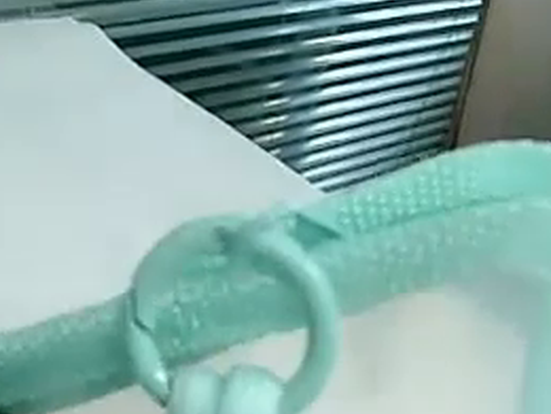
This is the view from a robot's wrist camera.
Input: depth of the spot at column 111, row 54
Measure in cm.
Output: about 72.7 cm
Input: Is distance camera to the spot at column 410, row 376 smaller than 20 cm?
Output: nope
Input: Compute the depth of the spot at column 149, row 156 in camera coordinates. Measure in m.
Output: about 0.612 m
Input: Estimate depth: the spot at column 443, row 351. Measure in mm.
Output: about 508 mm
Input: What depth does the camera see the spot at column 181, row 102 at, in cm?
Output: about 68.3 cm
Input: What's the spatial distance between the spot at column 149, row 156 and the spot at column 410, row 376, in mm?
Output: about 229 mm
